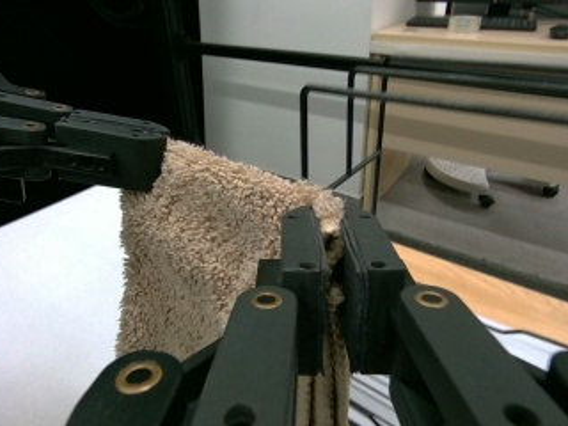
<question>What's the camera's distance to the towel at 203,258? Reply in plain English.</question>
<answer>From where the picture was taken, the towel at 203,258 is about 5.8 inches away.</answer>
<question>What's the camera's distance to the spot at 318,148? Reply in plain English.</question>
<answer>From where the picture was taken, the spot at 318,148 is about 66.6 inches away.</answer>
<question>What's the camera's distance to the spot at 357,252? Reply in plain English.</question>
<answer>From where the picture was taken, the spot at 357,252 is about 3.3 inches away.</answer>
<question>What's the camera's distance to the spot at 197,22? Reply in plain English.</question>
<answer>From where the picture was taken, the spot at 197,22 is about 60.5 inches away.</answer>
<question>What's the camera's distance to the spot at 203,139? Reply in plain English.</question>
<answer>From where the picture was taken, the spot at 203,139 is about 73.8 inches away.</answer>
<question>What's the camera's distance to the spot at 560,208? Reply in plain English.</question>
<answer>From where the picture was taken, the spot at 560,208 is about 66.0 inches away.</answer>
